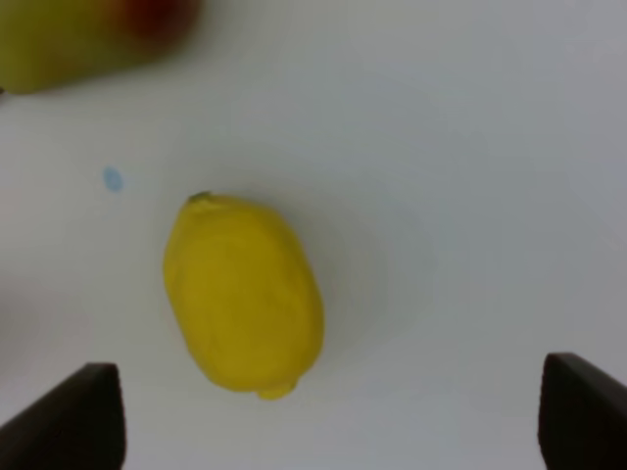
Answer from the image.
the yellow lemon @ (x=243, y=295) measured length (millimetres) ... 90
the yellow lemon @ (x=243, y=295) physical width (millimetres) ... 57
